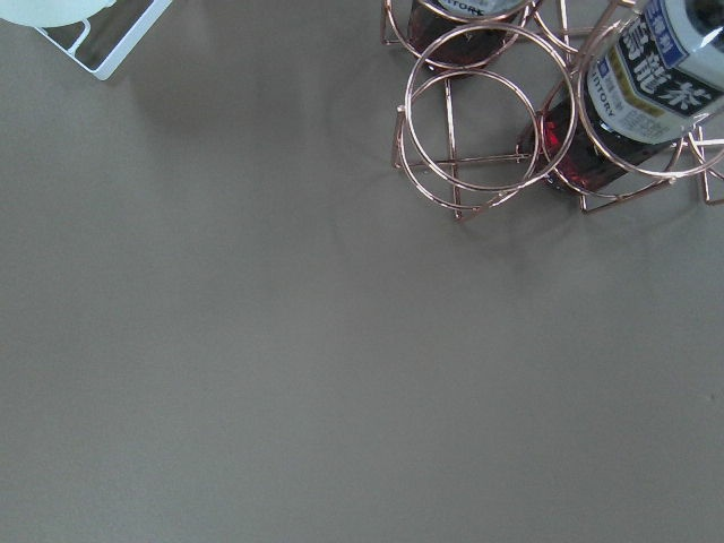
What's the z-distance of the tea bottle at (645, 102) from the camera? Measure in cm.
Roughly 25.7 cm.
Point (692, 18) or point (511, 147): which one is farther away from the camera?
Point (511, 147).
Work out how far point (72, 103) is from the camera's viewpoint. Measure in cm.
Roughly 38.0 cm.
Camera distance of point (110, 285)? Measure in cm.
Roughly 37.4 cm.
